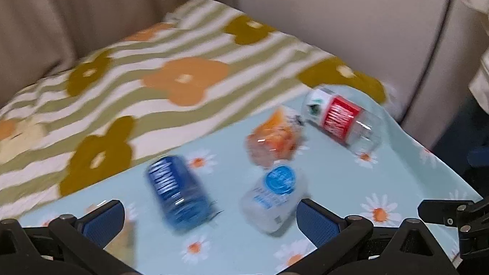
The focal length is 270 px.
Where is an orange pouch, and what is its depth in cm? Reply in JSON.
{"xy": [273, 136], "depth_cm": 35.5}
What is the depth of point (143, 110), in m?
0.763
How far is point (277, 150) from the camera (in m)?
0.352
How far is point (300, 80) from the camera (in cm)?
64.3
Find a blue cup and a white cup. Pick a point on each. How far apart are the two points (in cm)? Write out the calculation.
Blue cup: at (176, 194), depth ~ 31.6 cm
White cup: at (273, 197), depth ~ 29.0 cm
Difference in the image plane ~ 11.1 cm
Depth difference = 31.6 - 29.0 = 2.6 cm
Distance = sqrt(difference in the image plane**2 + depth difference**2) = sqrt(11.1**2 + 2.6**2) = 11.4 cm
